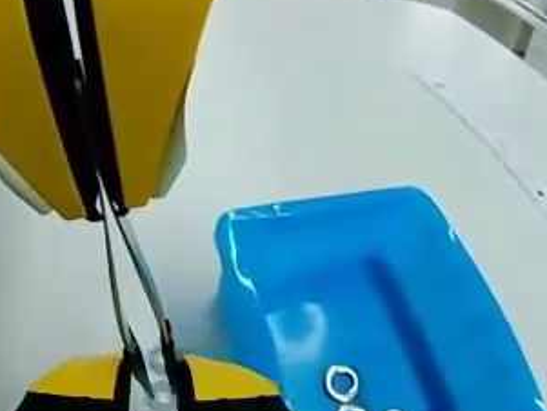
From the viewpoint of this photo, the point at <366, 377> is 0.175 m away.
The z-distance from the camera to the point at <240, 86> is 0.352 m.
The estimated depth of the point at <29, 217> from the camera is 0.194 m.
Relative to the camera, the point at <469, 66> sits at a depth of 0.588 m.
